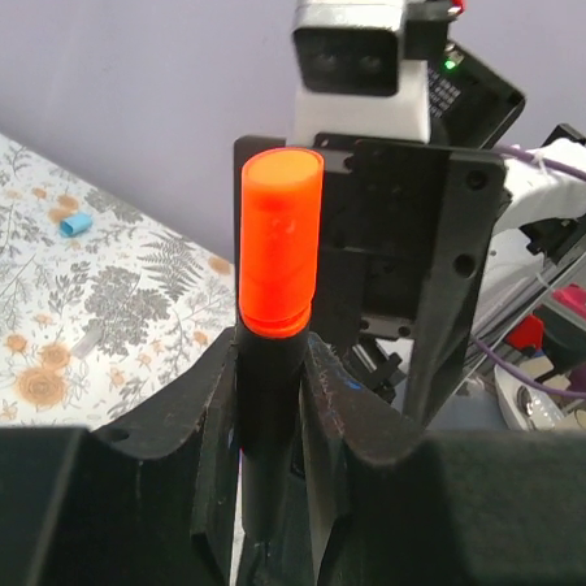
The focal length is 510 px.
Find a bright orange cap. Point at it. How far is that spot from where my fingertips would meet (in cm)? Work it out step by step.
Where the fingertips would meet: pixel (271, 340), depth ≈ 14.9 cm
Bright orange cap: pixel (281, 177), depth ≈ 9.6 cm
Ahead = object depth − fingertip depth = 9.6 − 14.9 = -5.3 cm
Right of the fingertips ≈ 0.2 cm
Down from the fingertips ≈ -3.7 cm
Distance = √(ahead² + right² + down²) = √((-5.3)² + 0.2² + (-3.7)²) = 6.5 cm
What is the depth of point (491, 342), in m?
0.86
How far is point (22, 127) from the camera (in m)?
0.80
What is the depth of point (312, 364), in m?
0.11
